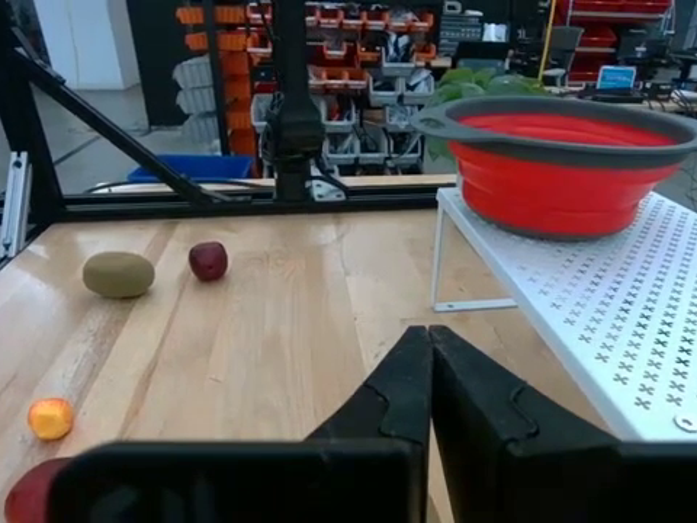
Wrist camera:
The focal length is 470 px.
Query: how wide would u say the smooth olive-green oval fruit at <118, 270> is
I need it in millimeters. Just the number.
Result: 49
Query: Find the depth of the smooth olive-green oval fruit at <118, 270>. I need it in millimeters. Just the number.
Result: 501
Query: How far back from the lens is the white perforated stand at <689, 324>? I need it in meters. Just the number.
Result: 0.262
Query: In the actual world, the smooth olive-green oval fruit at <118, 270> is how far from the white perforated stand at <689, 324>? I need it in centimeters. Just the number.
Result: 51.6
